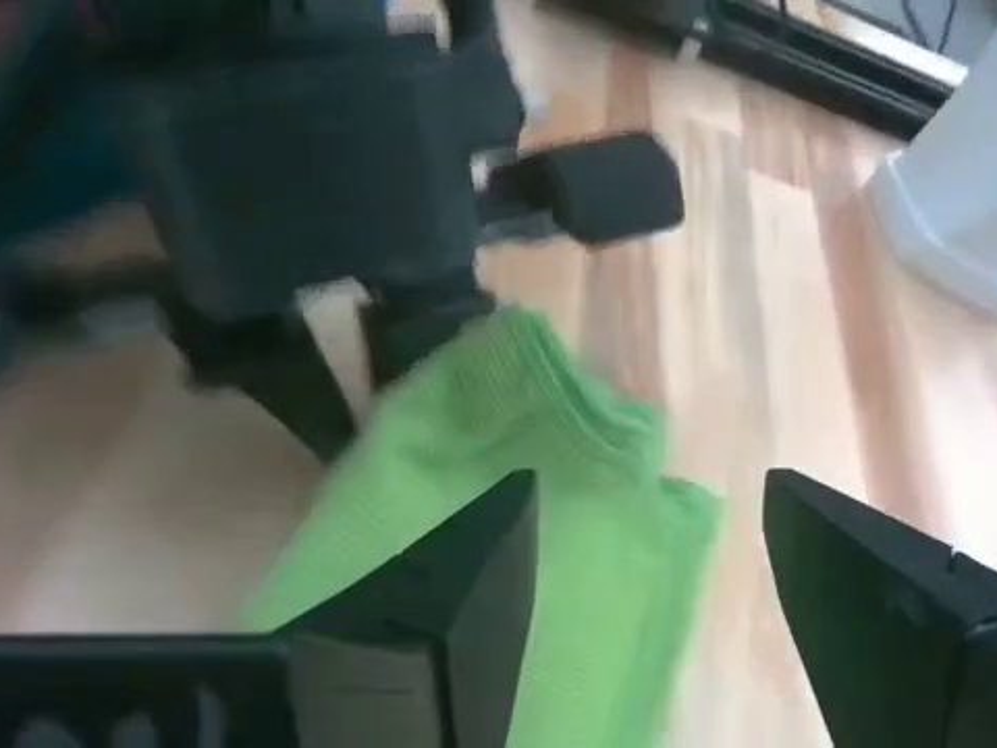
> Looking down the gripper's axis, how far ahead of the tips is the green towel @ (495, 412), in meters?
Approx. 0.080 m.
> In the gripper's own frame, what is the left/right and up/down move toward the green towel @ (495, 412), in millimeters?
Aligning the claw with the green towel @ (495, 412) in the gripper's own frame takes 38 mm to the left and 21 mm down.
